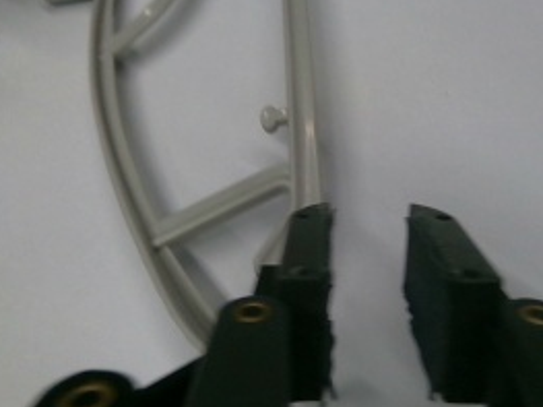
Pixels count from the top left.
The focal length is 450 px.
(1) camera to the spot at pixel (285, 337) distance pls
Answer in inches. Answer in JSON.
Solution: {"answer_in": 2.6}
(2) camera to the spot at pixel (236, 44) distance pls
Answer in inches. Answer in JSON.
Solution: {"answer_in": 8.5}
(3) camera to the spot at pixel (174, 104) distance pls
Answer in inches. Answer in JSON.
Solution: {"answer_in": 7.9}
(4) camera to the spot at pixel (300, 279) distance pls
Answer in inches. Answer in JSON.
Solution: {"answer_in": 3.0}
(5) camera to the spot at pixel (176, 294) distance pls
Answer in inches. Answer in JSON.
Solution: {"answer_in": 6.2}
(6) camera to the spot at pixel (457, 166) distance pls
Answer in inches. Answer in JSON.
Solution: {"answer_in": 6.3}
